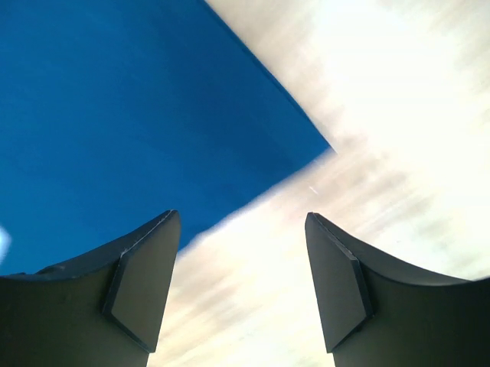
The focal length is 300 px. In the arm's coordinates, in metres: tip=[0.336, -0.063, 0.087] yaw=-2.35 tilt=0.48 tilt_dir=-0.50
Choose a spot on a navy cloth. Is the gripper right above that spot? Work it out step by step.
Navy cloth: at (140, 112)
Where the gripper would land: (256, 167)
Error right in the picture: about -0.082 m
Error up in the picture: about 0.037 m
Picture right, in the arm's axes = (cos(yaw), sin(yaw)) = (cos(-2.35), sin(-2.35)) = (-0.703, -0.711)
Picture up, in the arm's axes = (-sin(yaw), cos(yaw)) = (0.711, -0.703)
Move = error right * picture right + error up * picture up = -0.082 * (-0.703, -0.711) + 0.037 * (0.711, -0.703) = (0.084, 0.032) m
Target = tip + move = (0.336, -0.063) + (0.084, 0.032) = (0.420, -0.031) m
Length of the move = sqrt(0.084^2 + 0.032^2) = 0.090 m
Lined up (within 0.02 m)? 0.090 >= 0.02, so no
